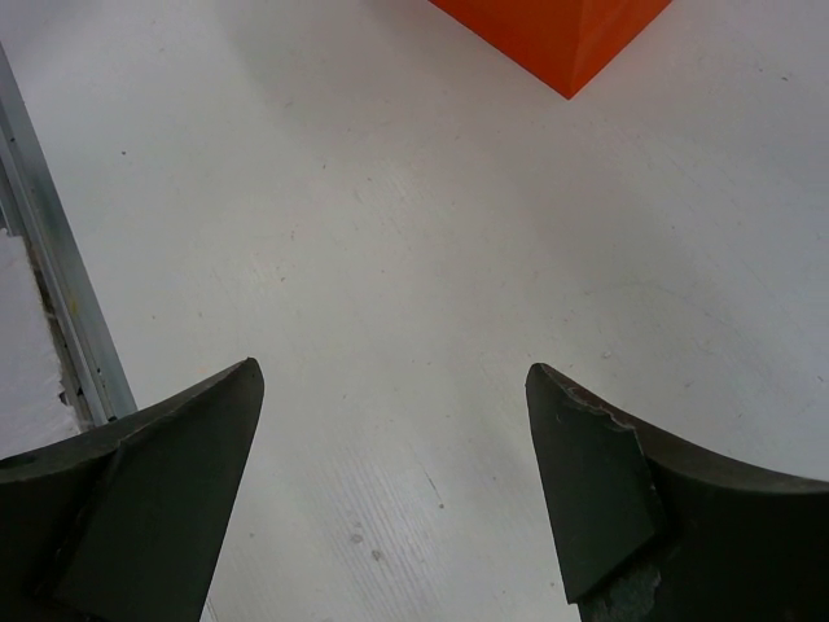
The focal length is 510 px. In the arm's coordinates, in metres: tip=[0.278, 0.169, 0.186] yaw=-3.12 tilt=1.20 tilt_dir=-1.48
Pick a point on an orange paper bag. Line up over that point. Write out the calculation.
Orange paper bag: pixel (562, 39)
Spot straight below the gripper: (451, 427)
Gap right in the picture: about 0.078 m
Gap up in the picture: about 0.226 m
Picture right, in the arm's axes = (cos(yaw), sin(yaw)) = (cos(-3.12), sin(-3.12)) = (-1.000, -0.022)
Picture up, in the arm's axes = (-sin(yaw), cos(yaw)) = (0.022, -1.000)
Move = gap right * picture right + gap up * picture up = 0.078 * (-1.000, -0.022) + 0.226 * (0.022, -1.000) = (-0.073, -0.228) m
New position = tip + move = (0.278, 0.169) + (-0.073, -0.228) = (0.205, -0.059) m
Distance to move = sqrt((-0.073)^2 + (-0.228)^2) = 0.239 m
Lined up before the move (within 0.02 m)? 0.239 >= 0.02, so no
